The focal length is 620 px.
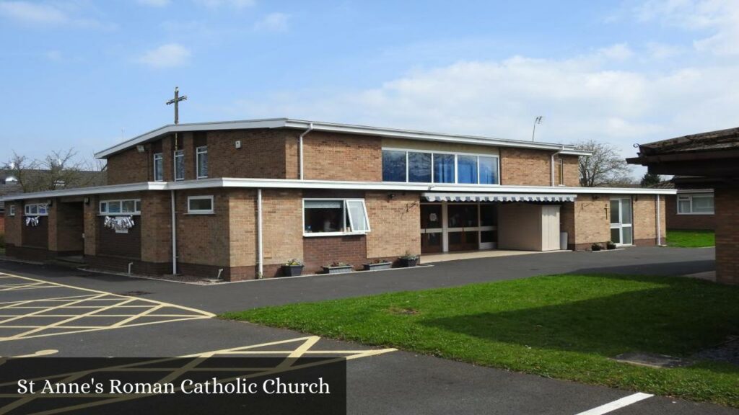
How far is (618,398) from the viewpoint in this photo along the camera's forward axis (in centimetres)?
560

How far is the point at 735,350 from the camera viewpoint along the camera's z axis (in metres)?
7.60

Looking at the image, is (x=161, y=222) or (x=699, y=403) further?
(x=161, y=222)

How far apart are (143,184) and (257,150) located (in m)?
4.02

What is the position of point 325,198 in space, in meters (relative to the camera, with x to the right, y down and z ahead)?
(-1.31, -0.27, 18.16)

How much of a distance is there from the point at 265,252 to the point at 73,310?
5875mm

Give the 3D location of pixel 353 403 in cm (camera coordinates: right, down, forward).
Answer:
(-15, 178, 562)

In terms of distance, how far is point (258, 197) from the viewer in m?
16.6

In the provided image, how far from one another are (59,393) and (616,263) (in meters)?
17.1

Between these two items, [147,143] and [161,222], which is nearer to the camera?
[161,222]

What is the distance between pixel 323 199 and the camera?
18.1 metres

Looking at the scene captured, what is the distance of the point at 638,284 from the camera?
1335cm

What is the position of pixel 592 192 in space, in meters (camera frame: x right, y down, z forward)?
(9.29, -0.62, 25.66)

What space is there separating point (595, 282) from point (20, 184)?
36.6 meters

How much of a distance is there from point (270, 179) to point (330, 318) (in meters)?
9.38

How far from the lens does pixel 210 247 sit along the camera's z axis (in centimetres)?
1677

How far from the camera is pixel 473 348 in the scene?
749 centimetres

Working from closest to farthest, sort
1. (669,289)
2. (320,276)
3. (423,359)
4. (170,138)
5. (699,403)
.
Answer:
(699,403), (423,359), (669,289), (320,276), (170,138)

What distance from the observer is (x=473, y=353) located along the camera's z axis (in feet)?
23.8

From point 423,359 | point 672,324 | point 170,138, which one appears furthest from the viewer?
point 170,138

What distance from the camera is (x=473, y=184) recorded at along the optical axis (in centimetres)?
2369

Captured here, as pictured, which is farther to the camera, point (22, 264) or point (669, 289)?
point (22, 264)

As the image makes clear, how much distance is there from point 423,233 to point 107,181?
14.7 meters
